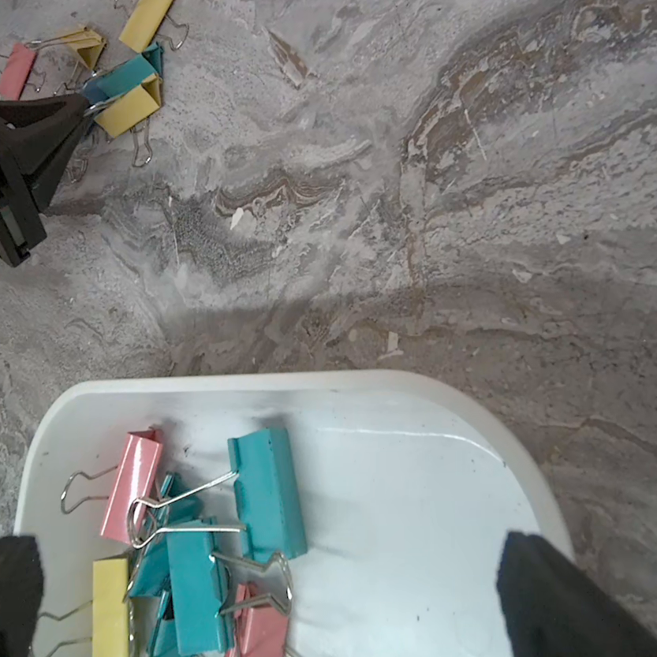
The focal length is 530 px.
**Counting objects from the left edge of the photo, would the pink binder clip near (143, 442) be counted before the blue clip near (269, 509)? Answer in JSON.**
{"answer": "yes"}

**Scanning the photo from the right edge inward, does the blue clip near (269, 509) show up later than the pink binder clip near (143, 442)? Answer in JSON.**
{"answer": "no"}

